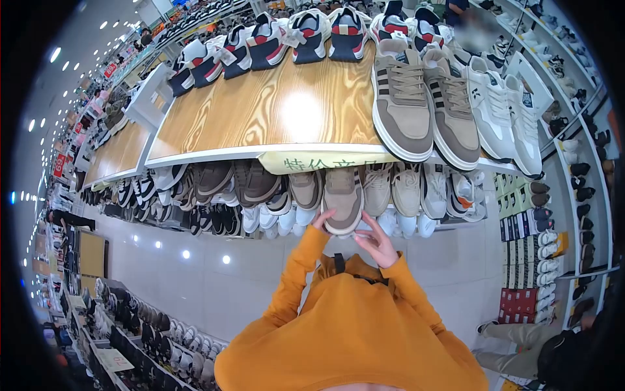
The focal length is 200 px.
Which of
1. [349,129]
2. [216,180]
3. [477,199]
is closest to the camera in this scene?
[349,129]

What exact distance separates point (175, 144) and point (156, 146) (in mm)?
108

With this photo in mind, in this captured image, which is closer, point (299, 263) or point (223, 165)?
point (299, 263)

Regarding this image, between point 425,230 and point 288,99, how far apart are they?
885 millimetres

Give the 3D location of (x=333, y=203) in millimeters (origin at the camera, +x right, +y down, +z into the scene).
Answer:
(28, -1, 458)

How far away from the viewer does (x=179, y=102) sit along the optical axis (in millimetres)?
487

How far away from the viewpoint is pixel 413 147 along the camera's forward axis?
28.8 centimetres

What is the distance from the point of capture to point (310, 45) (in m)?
0.377

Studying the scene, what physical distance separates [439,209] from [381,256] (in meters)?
0.352

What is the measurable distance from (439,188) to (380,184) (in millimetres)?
205

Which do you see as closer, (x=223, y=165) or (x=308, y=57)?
(x=308, y=57)

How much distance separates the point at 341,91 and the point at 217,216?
1.018 m

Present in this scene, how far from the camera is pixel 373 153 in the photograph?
0.349 metres

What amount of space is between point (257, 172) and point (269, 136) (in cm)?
21.6

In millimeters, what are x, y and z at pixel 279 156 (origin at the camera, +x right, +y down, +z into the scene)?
(-83, -93, 382)

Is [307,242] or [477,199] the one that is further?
[477,199]

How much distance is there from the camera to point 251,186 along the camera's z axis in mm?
543

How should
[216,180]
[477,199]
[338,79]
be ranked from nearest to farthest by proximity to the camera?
[338,79]
[216,180]
[477,199]

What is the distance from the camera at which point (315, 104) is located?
1.277 ft

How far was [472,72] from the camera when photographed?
27.2 centimetres

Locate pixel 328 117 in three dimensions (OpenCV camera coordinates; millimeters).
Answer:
(16, -173, 375)

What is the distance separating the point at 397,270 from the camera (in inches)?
16.26

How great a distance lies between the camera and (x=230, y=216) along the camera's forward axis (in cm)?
110.0
